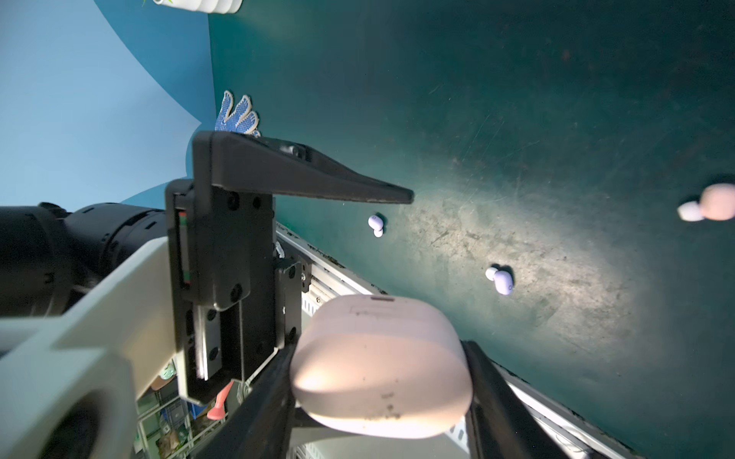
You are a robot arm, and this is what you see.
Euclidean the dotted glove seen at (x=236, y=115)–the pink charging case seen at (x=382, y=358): 58.2 cm
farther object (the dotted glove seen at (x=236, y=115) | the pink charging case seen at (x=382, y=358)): the dotted glove
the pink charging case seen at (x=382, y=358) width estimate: 5.5 cm
